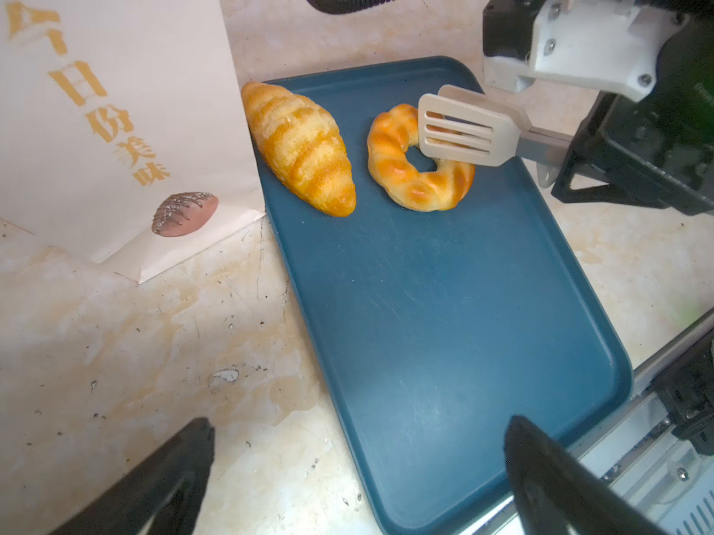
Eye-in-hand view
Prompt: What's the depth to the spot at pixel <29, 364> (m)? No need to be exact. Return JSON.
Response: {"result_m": 0.20}

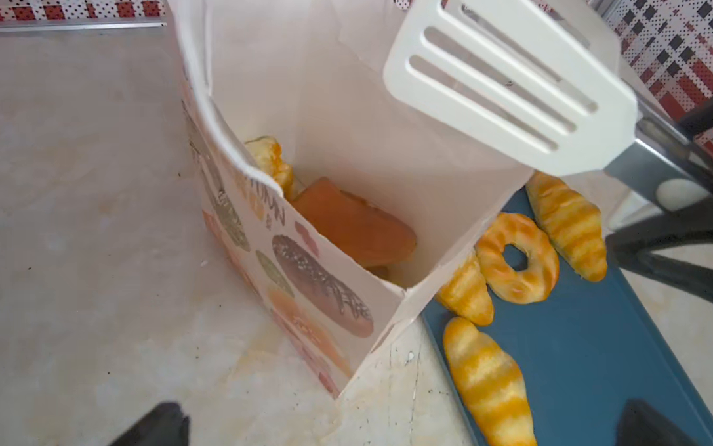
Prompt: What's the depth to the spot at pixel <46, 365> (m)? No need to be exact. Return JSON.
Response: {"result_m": 0.40}

